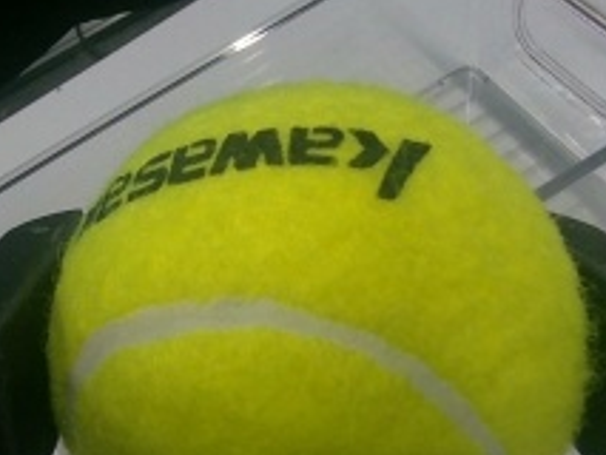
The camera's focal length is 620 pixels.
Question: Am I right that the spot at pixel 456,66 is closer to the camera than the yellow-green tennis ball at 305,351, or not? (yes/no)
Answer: no

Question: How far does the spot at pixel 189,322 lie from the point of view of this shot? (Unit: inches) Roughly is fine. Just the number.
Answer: 2

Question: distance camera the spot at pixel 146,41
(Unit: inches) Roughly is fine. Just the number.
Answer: 13

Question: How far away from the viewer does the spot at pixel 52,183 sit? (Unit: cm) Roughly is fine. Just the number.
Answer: 23

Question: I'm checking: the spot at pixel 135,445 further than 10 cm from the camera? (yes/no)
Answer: no

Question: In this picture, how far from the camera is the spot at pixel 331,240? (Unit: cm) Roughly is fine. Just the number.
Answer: 6

